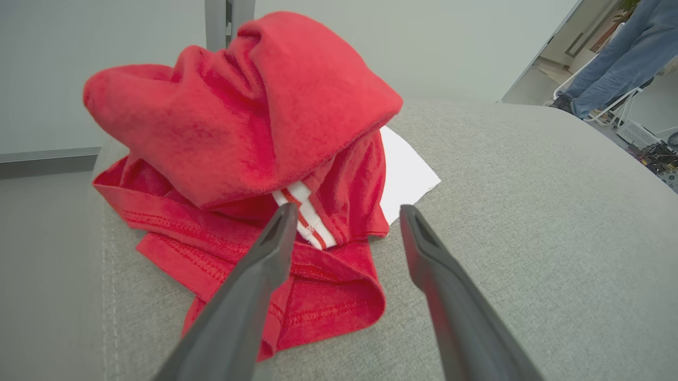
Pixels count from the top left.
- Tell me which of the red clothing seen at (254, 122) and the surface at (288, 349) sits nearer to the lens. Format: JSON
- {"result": "red clothing seen at (254, 122)"}
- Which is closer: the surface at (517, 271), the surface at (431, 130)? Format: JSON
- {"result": "surface at (517, 271)"}
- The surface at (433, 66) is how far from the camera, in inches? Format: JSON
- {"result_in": 28.9}
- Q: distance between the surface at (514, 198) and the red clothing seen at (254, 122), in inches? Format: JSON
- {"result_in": 11.4}
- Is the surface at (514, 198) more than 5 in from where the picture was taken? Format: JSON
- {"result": true}
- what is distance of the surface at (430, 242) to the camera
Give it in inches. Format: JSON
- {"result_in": 3.4}
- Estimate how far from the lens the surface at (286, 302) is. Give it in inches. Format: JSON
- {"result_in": 5.4}
